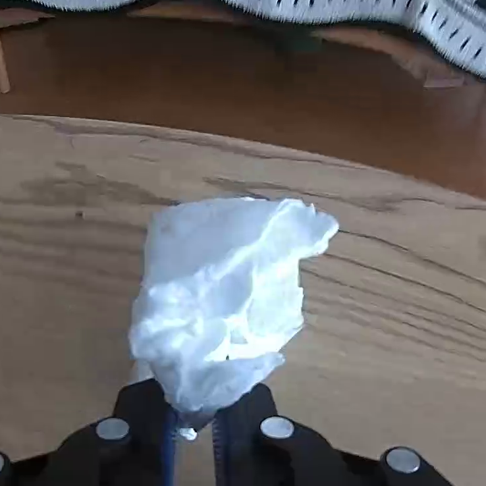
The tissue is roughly 3.8 centimeters across.
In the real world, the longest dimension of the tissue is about 5.5 centimeters.
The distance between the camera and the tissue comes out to 8.8 centimeters.
